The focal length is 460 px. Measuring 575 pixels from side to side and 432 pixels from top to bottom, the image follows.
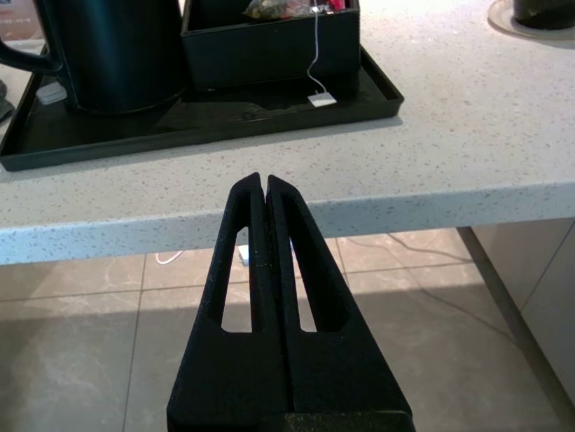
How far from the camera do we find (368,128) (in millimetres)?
412

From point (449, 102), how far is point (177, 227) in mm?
273

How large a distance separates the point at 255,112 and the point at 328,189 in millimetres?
116

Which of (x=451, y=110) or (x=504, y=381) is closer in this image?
(x=451, y=110)

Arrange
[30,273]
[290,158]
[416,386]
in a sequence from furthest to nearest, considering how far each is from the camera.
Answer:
1. [30,273]
2. [416,386]
3. [290,158]

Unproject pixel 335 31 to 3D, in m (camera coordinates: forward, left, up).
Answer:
(0.422, -0.042, 0.167)

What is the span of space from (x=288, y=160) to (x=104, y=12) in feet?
0.666

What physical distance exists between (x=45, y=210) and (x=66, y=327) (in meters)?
1.072

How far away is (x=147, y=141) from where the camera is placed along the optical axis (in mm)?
387

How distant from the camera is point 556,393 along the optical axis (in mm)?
1147

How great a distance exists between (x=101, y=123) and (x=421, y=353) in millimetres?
1038

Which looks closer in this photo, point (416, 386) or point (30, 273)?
point (416, 386)

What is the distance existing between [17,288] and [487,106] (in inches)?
55.58

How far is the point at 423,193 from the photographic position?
0.363m

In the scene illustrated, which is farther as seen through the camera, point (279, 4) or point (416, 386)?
point (416, 386)

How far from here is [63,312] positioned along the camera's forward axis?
4.206ft

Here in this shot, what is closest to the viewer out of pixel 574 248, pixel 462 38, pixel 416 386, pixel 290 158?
pixel 290 158

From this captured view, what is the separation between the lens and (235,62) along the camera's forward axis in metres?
0.436

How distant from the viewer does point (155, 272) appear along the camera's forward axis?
1383mm

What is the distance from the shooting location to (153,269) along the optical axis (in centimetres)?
138.7

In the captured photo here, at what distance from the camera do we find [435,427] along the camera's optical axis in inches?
43.24

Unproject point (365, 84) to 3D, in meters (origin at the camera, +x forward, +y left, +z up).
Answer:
(0.446, -0.073, 0.125)

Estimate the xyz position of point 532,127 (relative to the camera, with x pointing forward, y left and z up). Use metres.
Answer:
(0.410, -0.203, 0.074)
